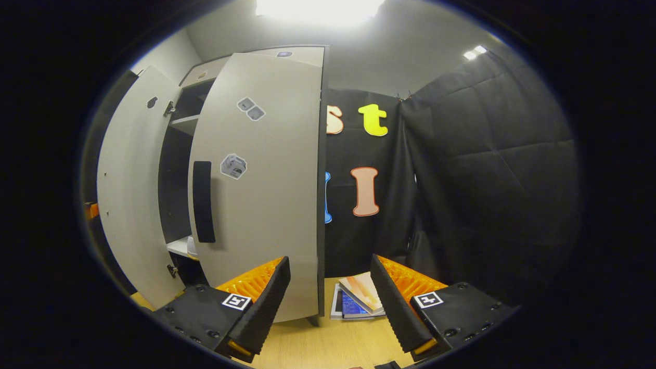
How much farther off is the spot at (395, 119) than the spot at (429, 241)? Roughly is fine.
24 centimetres
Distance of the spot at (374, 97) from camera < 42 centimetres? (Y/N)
N
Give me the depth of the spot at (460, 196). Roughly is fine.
57 centimetres
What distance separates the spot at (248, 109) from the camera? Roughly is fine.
30 centimetres
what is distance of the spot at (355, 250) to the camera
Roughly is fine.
92 centimetres
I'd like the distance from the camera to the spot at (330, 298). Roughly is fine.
55 centimetres
